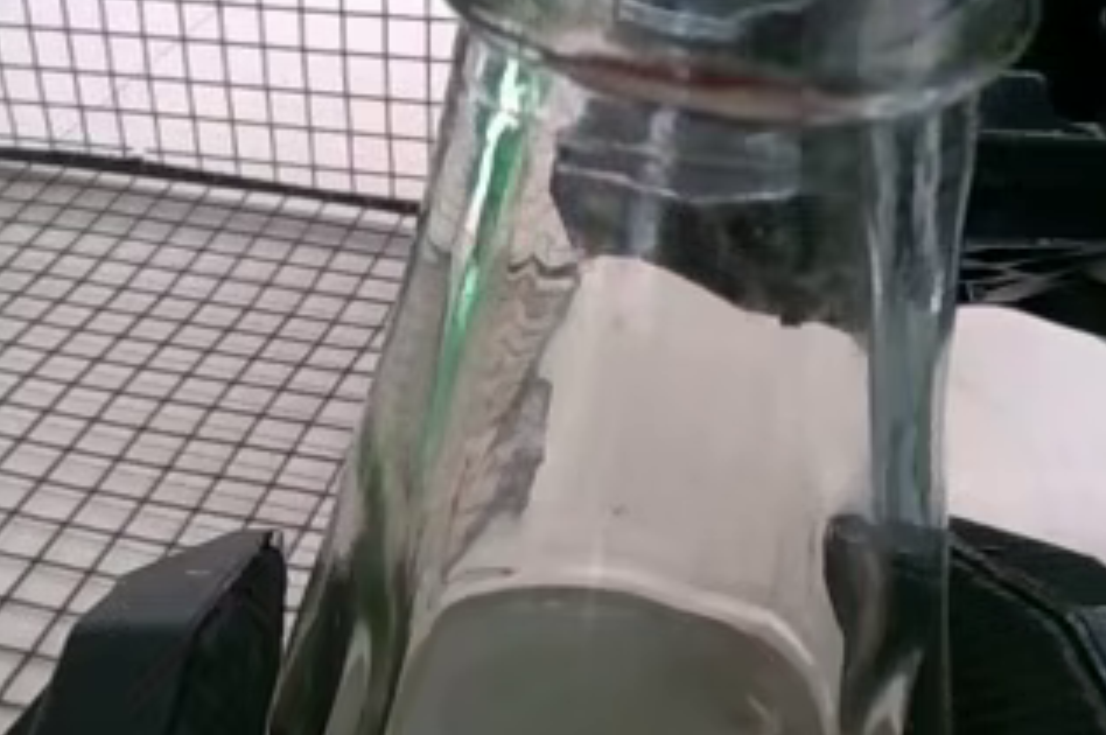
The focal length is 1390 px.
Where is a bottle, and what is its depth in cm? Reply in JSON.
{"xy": [670, 12], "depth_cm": 7.0}
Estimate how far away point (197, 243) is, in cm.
40.3
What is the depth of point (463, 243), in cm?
8.1
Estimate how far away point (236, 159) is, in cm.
44.2
